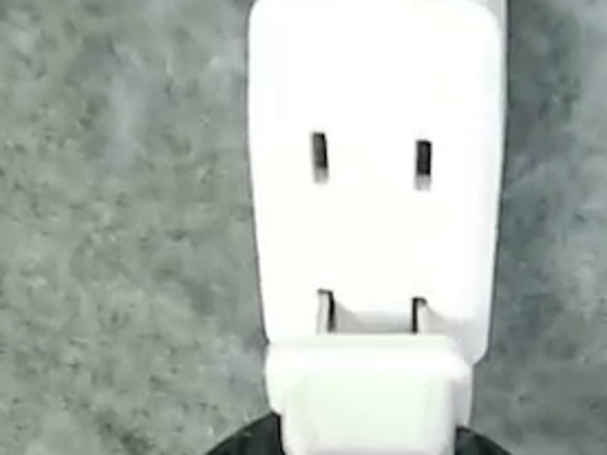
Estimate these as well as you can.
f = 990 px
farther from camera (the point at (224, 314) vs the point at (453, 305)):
the point at (224, 314)
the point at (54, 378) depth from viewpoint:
6.7 in
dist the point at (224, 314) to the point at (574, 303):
2.1 in
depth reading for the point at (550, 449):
6.0 in
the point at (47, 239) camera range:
6.2 in
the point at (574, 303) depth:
5.5 in
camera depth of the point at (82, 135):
5.8 in
